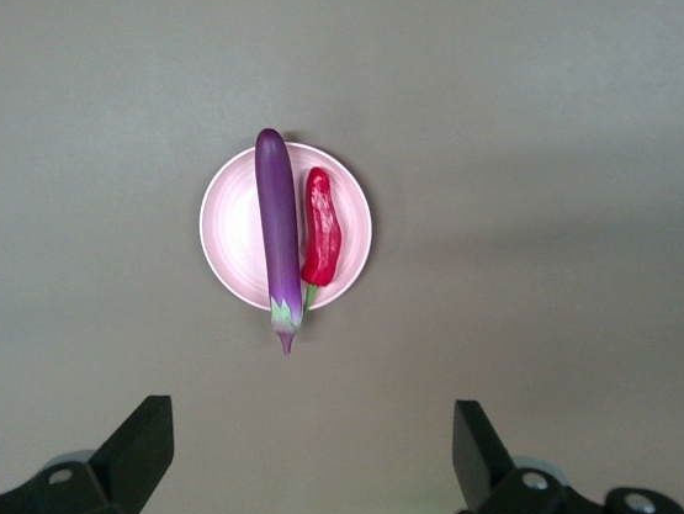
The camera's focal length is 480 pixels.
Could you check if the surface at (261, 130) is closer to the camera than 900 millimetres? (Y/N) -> Y
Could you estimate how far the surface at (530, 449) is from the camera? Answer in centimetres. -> 63.2 centimetres
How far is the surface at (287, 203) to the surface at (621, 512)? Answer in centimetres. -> 44.6 centimetres
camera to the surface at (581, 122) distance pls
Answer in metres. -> 0.532 metres
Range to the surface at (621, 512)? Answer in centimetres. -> 9.4 centimetres
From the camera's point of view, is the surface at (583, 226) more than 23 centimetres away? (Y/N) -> Y
